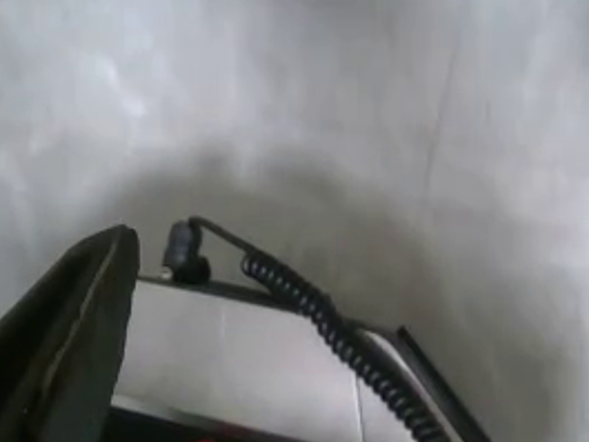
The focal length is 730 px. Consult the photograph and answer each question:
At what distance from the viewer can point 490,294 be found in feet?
2.365

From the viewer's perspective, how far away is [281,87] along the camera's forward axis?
80.2 centimetres

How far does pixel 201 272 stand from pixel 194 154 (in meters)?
0.263

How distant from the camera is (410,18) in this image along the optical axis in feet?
2.515

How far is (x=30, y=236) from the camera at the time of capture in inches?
34.34

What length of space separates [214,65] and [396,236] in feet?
0.913

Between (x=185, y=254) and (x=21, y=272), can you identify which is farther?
(x=21, y=272)

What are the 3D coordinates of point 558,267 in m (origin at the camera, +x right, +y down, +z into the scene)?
(0.264, 0.046, 0.703)

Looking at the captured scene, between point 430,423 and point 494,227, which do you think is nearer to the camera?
point 430,423

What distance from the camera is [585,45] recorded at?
71.7 cm

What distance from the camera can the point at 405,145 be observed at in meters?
0.758

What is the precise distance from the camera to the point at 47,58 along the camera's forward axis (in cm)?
88.3

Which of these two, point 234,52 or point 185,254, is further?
point 234,52

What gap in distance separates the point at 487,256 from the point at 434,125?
14.7cm

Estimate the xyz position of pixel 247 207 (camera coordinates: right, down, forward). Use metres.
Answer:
(-0.049, -0.014, 0.802)

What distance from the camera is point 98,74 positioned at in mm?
864

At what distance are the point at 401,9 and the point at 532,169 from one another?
8.56 inches

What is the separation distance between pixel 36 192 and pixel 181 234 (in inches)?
13.64

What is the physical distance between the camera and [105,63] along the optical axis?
0.862 meters

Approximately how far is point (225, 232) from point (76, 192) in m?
0.197

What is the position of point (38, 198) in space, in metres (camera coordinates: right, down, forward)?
(-0.292, -0.024, 0.872)
